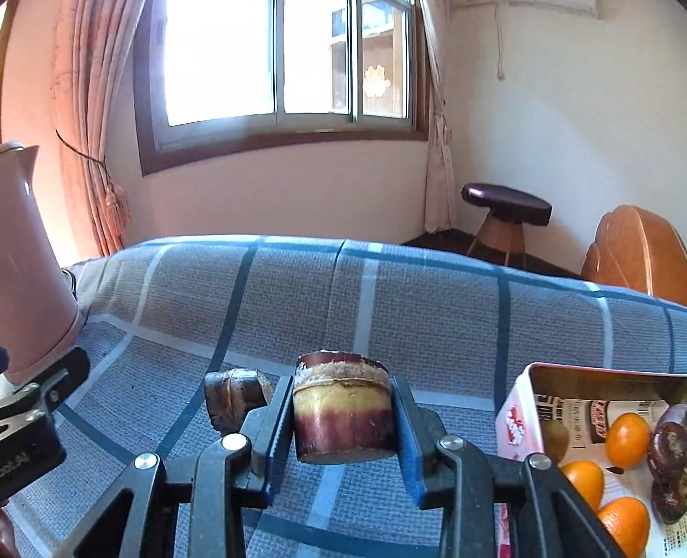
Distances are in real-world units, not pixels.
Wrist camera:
Input: How far is the spot at pixel (x=99, y=404) to the spot at pixel (x=315, y=76)?
Output: 158.7cm
Input: How far is the spot at pixel (x=166, y=269) to the spot at pixel (x=244, y=77)?
Output: 117.3cm
Input: How far is the spot at pixel (x=589, y=397) to the spot at pixel (x=120, y=366)?
Output: 36.8cm
Input: In this picture, how far from the camera is the spot at pixel (x=99, y=404)?
Output: 16.1cm
Input: What depth does the camera see the spot at pixel (x=244, y=77) at?
Output: 102.3cm
Input: Report the depth value at the spot at pixel (x=315, y=76).
Output: 128.0cm
